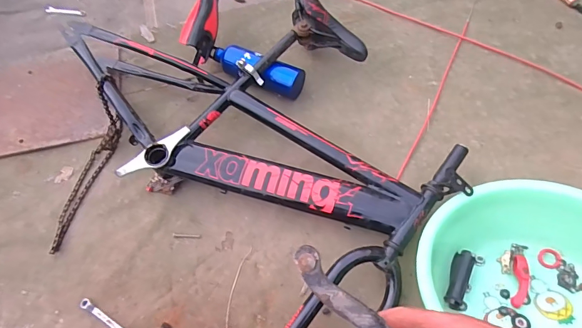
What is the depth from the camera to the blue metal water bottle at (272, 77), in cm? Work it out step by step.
Edge pixels: (213, 52), (303, 86)
Real size across the view ≈ 21.7 cm
Apparent size = √((303 - 213)² + (86 - 52)²) = 96 px
Focal length ≈ 390 px
Distance = focal length · real size / apparent size = 390 · 21.7 / 96 = 88.2 cm
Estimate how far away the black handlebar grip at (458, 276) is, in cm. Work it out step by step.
Edge pixels: (466, 250), (453, 309)
Real size across the view ≈ 10.7 cm
Apparent size = √((466 - 453)² + (309 - 250)²) = 60 px
Distance = focal length · real size / apparent size = 390 · 10.7 / 60 = 69.5 cm
